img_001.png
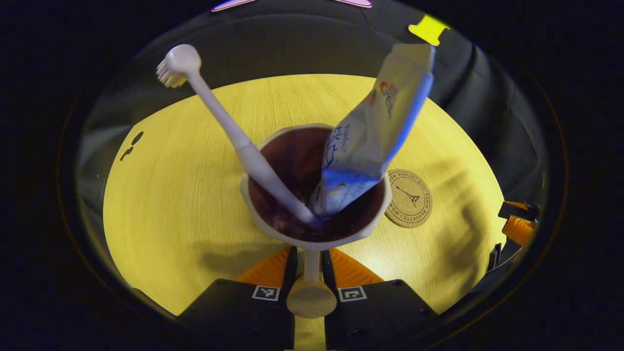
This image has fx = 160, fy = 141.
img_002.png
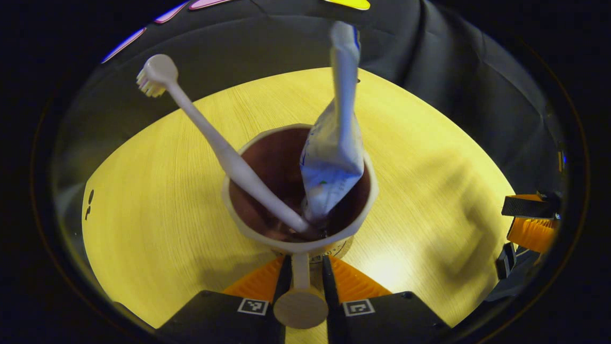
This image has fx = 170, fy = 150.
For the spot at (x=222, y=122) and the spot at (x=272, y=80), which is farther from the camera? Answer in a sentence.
My answer is the spot at (x=272, y=80).
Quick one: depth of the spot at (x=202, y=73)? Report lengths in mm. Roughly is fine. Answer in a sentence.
The camera is 296 millimetres from the spot at (x=202, y=73).
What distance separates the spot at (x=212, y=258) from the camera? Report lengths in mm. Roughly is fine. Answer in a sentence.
The camera is 152 millimetres from the spot at (x=212, y=258).
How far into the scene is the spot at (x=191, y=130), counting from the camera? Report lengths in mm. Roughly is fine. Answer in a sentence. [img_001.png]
The spot at (x=191, y=130) sits about 217 millimetres away.
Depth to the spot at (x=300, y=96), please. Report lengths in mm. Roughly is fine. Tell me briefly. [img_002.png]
Looks like 345 millimetres.
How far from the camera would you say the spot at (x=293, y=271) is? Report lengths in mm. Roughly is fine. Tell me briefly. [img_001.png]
Looks like 95 millimetres.
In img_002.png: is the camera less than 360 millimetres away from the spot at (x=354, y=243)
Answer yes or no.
yes
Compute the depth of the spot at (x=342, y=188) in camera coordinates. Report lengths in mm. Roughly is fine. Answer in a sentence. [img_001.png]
I'd say 77 millimetres.
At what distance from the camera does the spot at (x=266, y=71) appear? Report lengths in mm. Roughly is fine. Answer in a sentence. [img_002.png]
It's roughly 391 millimetres from the lens.
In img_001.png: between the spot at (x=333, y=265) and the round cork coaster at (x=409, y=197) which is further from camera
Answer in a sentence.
The more distant is the round cork coaster at (x=409, y=197).
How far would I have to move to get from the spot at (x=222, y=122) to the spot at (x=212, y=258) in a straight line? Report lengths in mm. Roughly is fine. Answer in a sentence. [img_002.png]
I get 272 millimetres.
